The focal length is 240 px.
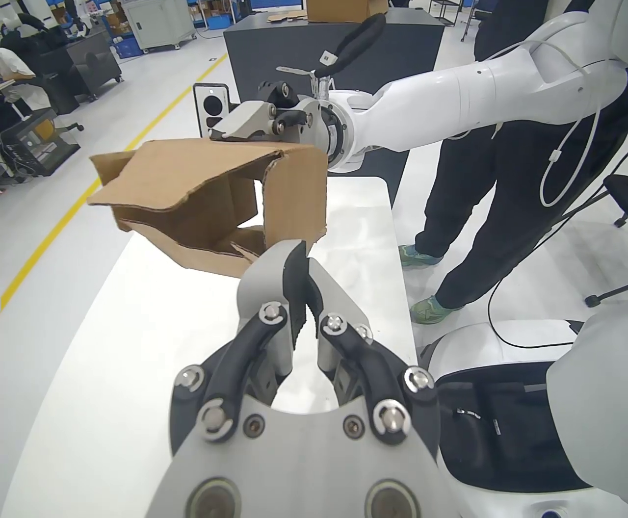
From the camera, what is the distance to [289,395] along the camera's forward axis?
0.337 metres

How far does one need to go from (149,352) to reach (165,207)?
406mm

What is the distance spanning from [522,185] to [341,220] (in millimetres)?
450

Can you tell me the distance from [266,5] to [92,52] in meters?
3.960

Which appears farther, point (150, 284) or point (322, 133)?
point (150, 284)

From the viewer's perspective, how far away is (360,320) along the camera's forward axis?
9.1cm

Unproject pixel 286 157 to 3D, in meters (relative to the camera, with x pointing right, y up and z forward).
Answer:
(-0.010, 0.052, 0.116)

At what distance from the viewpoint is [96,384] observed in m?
0.356

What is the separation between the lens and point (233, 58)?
80.8 cm

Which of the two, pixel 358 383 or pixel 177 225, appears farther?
pixel 177 225

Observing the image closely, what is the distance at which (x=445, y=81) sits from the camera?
257 mm

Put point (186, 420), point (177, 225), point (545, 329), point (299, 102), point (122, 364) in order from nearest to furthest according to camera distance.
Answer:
1. point (186, 420)
2. point (177, 225)
3. point (299, 102)
4. point (122, 364)
5. point (545, 329)

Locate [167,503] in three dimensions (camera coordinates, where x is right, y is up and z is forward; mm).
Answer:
(-29, -50, 44)

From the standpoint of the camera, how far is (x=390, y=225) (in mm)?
490

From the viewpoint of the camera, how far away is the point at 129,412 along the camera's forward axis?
33.3 centimetres

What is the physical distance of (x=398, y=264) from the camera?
0.437m

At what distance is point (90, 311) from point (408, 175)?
1.816m

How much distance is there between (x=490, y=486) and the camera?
1.661 feet

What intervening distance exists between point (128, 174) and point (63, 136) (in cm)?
340.0

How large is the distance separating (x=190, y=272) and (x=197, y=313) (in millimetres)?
95

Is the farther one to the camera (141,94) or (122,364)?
(141,94)

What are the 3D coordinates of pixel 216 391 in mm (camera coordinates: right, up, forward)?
(-25, -35, 63)

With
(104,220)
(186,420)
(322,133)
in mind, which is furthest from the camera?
(104,220)
